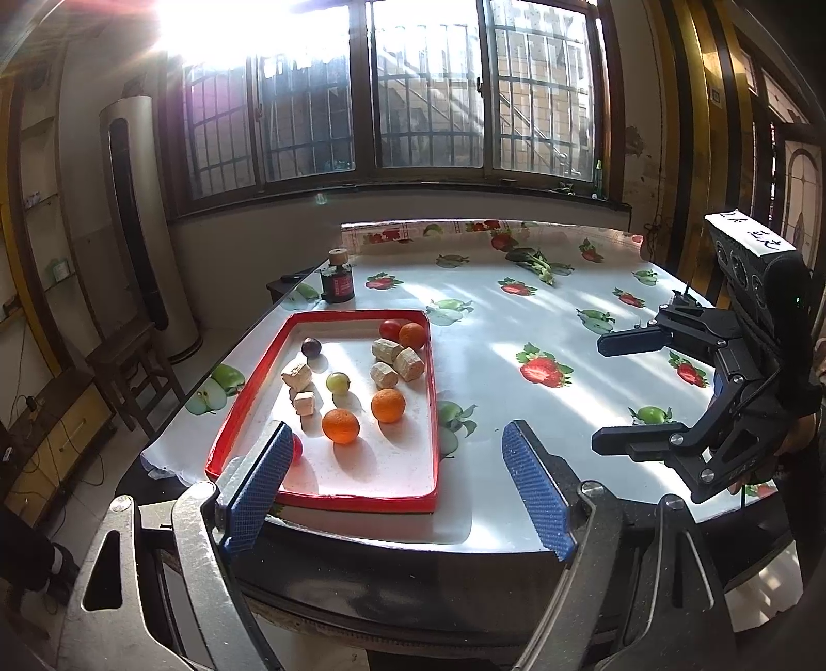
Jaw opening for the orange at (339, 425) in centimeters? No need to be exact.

About 3 cm across.

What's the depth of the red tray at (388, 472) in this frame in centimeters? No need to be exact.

Estimated at 27 cm.

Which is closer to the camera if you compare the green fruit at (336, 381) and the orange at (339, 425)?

The orange sits closer.

